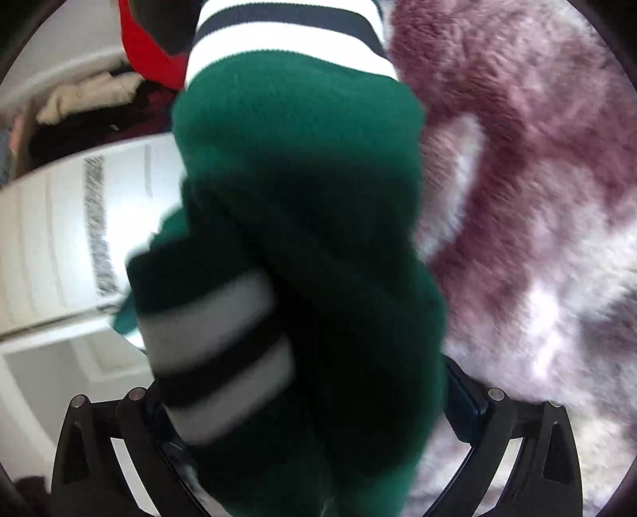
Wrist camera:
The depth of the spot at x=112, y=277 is 1218 millimeters.
